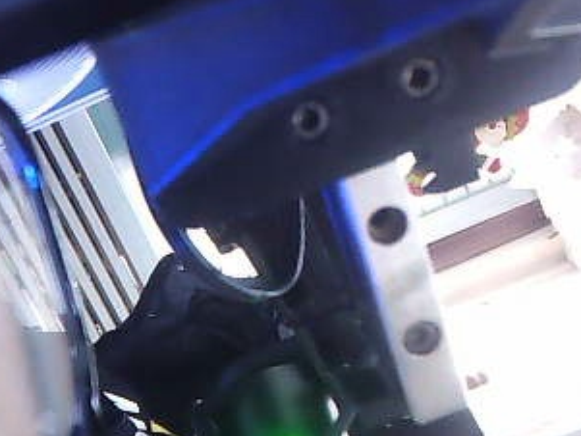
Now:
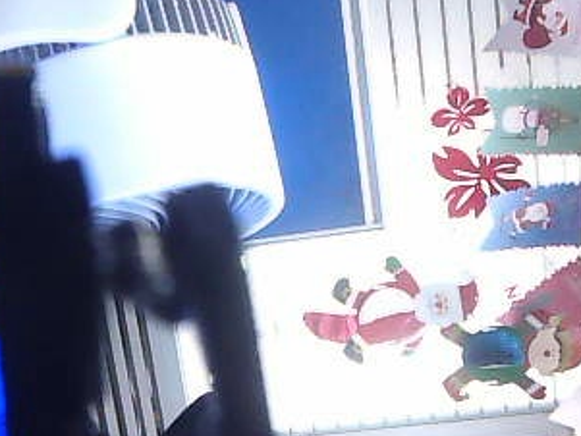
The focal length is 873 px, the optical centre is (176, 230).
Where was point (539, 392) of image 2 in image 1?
[494, 165]
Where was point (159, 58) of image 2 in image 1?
out of view
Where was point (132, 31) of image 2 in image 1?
out of view
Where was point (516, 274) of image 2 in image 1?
hidden
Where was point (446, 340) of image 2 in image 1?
hidden
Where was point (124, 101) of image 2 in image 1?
out of view
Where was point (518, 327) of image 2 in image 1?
hidden
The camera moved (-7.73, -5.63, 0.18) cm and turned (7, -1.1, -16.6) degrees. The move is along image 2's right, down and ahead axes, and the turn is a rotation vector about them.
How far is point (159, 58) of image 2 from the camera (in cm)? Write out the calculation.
In image 1: out of view, so can't triangulate
Estimated depth ~ 51.8 cm
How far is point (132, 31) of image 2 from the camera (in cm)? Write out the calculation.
In image 1: out of view, so can't triangulate
Estimated depth ~ 52.3 cm
